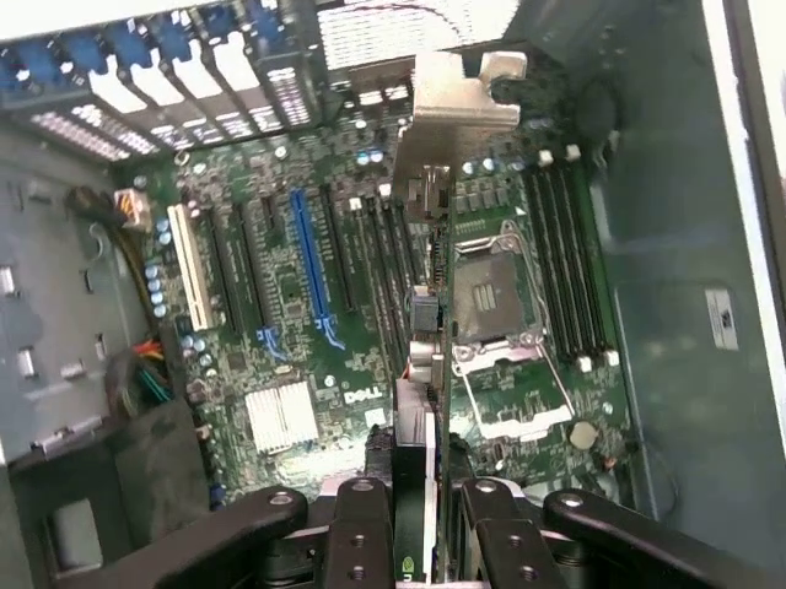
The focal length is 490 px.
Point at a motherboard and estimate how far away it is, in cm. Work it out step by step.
Position in the image: (285, 254)
Edge pixels: (178, 356), (598, 252)
Apparent size = sqrt((598 - 178)^2 + (356 - 252)^2) = 433 px
True size ≈ 30.6 cm
Depth = focal length * true size / apparent size = 490 * 30.6 / 433 = 34.6 cm
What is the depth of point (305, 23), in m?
0.24
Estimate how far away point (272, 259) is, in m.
0.34
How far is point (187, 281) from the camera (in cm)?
32.5
